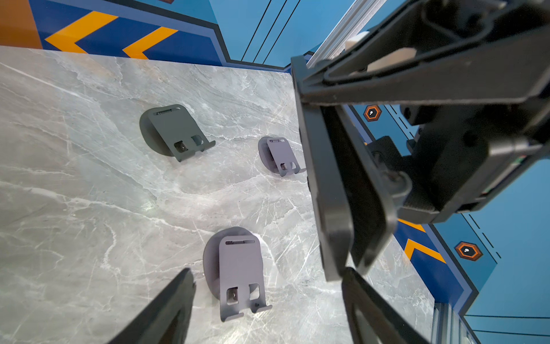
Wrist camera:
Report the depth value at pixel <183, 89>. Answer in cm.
about 33.8cm

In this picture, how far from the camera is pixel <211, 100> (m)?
about 0.362m

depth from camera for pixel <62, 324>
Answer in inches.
about 6.2in

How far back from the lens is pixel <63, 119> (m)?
about 0.220m

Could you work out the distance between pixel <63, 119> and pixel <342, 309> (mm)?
about 453mm

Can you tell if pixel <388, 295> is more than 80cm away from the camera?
no

